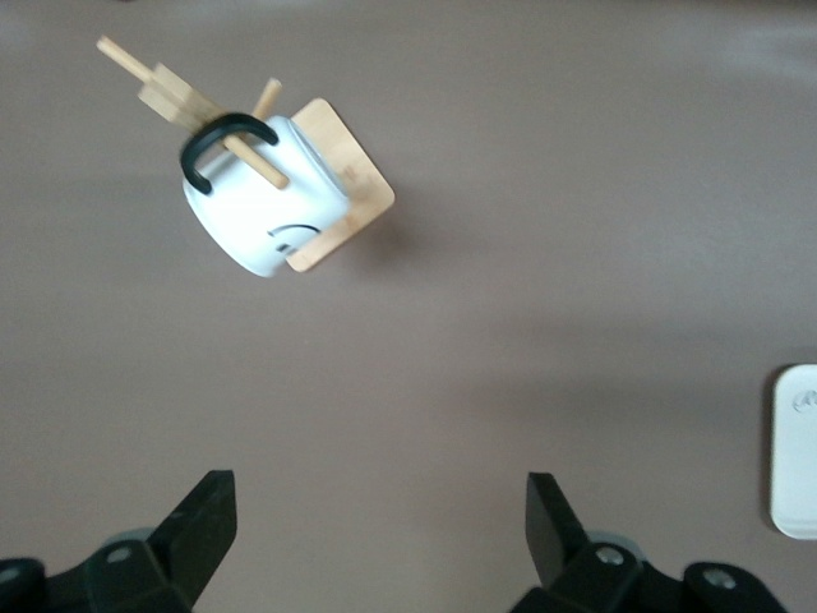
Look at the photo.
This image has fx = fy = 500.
the cup position wrt fingertips ... 0.093 metres left; 0.107 metres up; 0.179 metres forward
the black handle position wrt fingertips ... 0.104 metres left; 0.165 metres up; 0.155 metres forward
